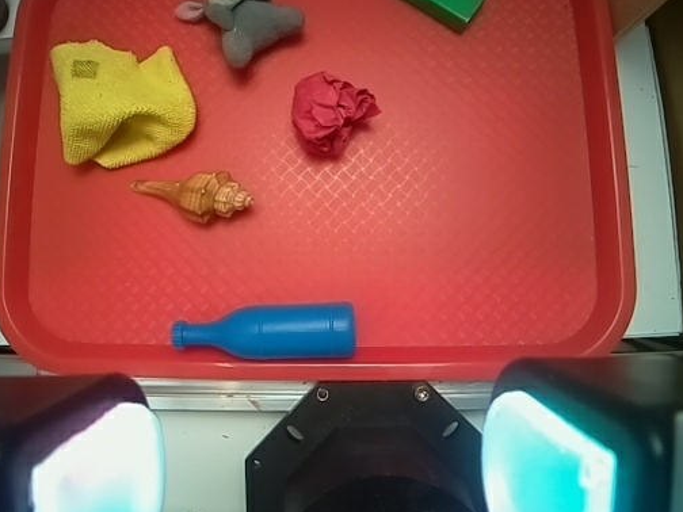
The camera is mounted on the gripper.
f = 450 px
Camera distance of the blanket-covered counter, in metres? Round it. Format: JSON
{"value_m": null}
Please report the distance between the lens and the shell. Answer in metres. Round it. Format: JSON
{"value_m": 0.26}
